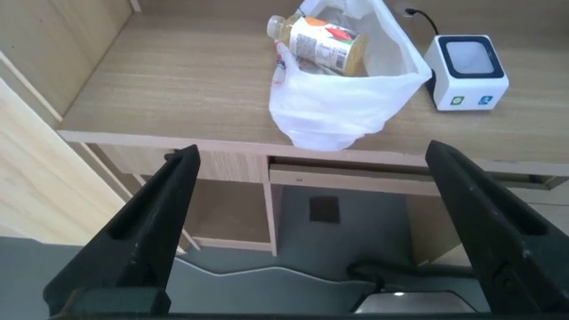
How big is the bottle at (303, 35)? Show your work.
Actual size ≈ 17.3 cm
Opposite edges: (269, 22), (362, 58)
Size in the image = √((362 − 269)² + (58 − 22)²) = 100 px
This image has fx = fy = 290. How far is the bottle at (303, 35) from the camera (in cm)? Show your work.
Distance from the camera = focal length × actual size ÷ size in the image = 290 × 17.3 ÷ 100 = 50.2 cm
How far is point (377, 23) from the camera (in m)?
0.470
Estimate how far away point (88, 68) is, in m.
0.476
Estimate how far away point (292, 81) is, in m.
0.341
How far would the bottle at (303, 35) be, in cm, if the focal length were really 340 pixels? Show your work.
Distance from the camera = focal length × actual size ÷ size in the image = 340 × 17.3 ÷ 100 = 58.8 cm
